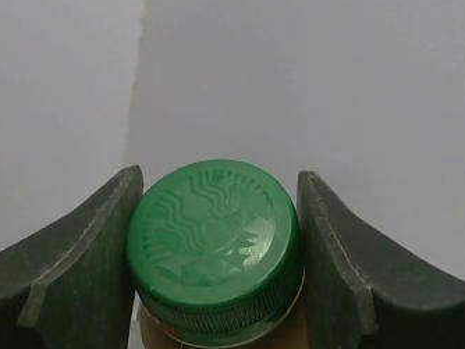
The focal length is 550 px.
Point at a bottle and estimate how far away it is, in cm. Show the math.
Pixel: (215, 249)
Edge pixels: (141, 309), (299, 297)
Span in pixels = sqrt((299 - 141)**2 + (309 - 297)**2) = 158 px
True span ~ 3.6 cm
Depth = focal length * true span / span in pixels = 550 * 3.6 / 158 = 12.5 cm
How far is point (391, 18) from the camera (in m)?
0.407
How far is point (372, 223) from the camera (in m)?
0.473
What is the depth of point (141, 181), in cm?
13.9
